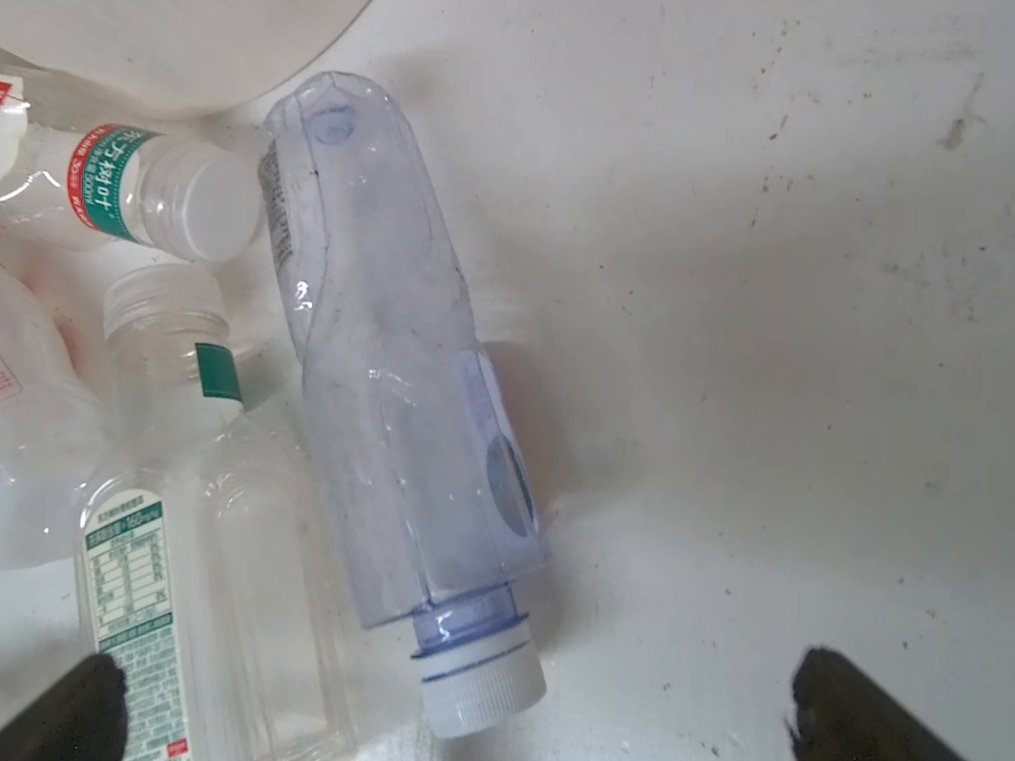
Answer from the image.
will need to grip the bluish bottle, how wide is it
Answer: 2.2 inches
What's the real length of the bluish bottle, longest dimension?
Answer: 7.1 inches
Depth reading at the bluish bottle?
Answer: 7.3 inches
